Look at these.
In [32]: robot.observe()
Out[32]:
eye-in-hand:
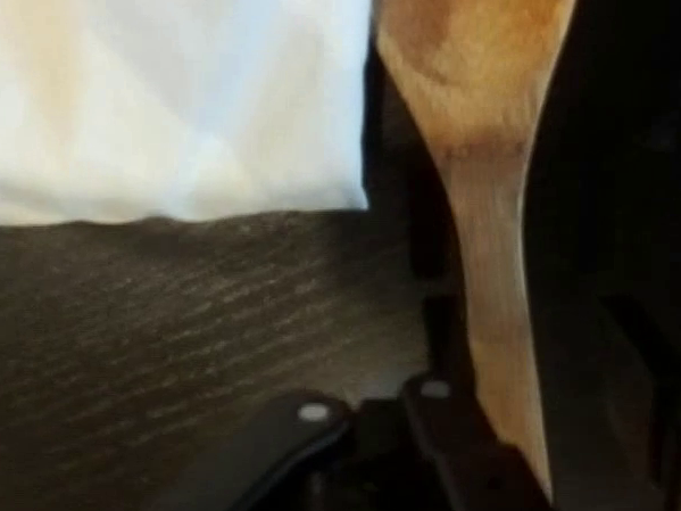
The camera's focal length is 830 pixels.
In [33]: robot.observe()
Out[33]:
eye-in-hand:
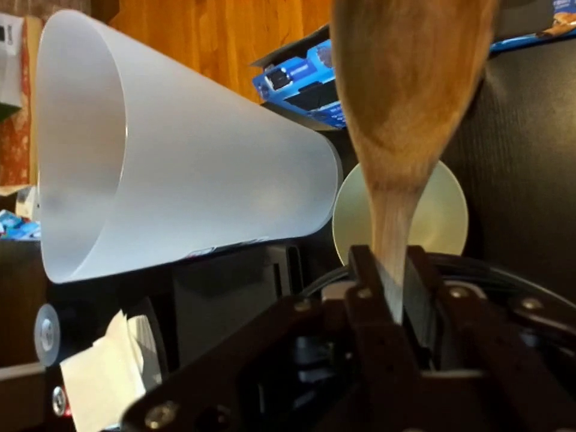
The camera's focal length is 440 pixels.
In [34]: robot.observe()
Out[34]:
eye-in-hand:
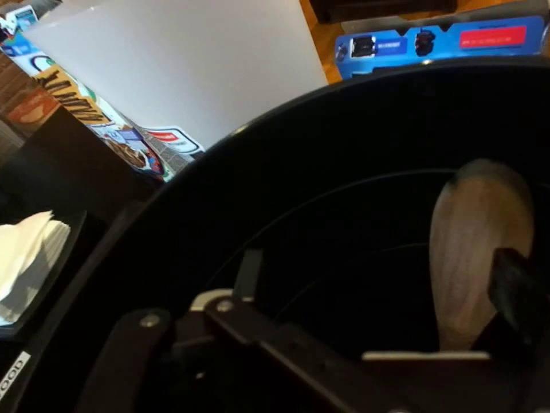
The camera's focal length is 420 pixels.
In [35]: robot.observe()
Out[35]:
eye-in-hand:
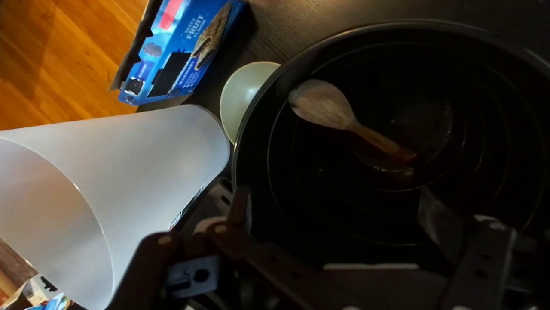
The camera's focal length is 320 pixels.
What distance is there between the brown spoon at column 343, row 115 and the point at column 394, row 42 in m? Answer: 0.098m
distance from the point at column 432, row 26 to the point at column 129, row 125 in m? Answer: 0.404m
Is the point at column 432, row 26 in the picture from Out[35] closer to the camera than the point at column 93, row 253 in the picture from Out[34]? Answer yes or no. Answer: Yes
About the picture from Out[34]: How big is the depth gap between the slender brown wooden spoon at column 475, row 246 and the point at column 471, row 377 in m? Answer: 0.104m
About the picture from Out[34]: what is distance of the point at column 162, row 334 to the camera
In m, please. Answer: 0.102m
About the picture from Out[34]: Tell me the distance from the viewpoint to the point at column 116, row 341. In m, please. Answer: 0.101m
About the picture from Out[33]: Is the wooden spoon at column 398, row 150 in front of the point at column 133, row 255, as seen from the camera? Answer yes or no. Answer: Yes
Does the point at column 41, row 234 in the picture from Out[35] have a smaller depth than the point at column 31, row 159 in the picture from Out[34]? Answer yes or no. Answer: Yes
